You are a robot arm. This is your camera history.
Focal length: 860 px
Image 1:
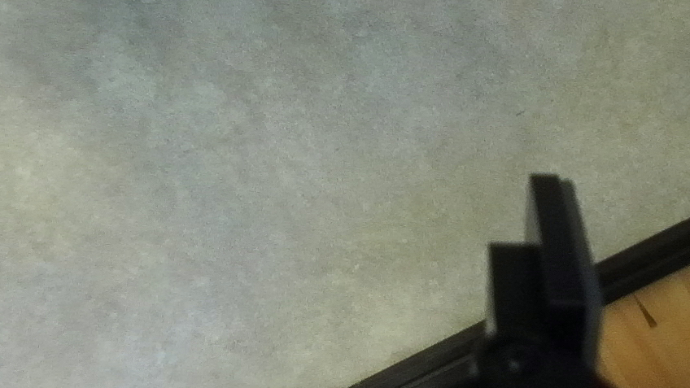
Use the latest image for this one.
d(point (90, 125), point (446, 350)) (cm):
22.3
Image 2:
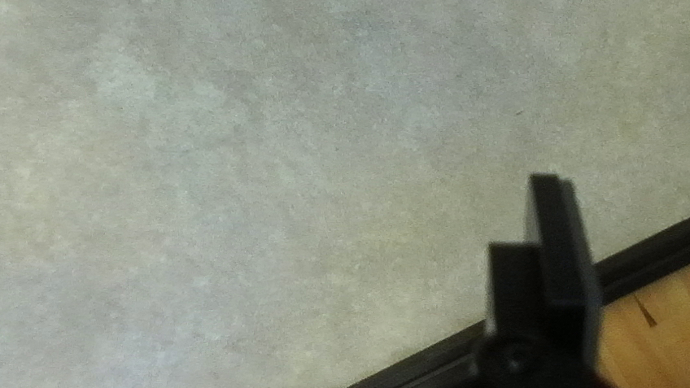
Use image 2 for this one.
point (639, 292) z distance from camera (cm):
47.7
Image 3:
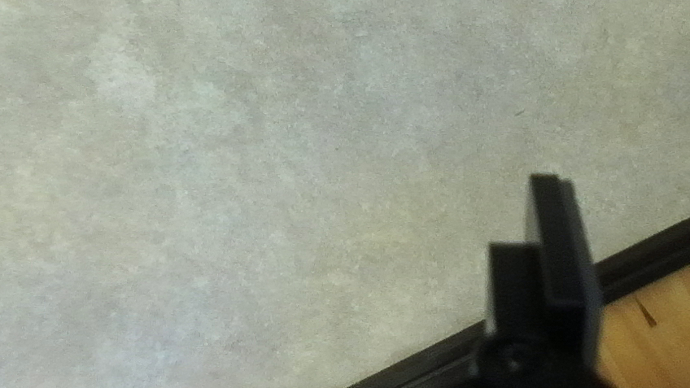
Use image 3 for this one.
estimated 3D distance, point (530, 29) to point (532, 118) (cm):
4.6
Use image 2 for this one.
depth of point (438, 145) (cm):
43.5
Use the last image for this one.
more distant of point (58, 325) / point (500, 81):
point (58, 325)
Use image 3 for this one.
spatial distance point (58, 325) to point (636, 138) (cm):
32.6
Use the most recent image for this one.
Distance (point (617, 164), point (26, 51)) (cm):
29.7
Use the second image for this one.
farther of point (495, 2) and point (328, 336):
point (328, 336)
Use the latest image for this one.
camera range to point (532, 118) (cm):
42.6
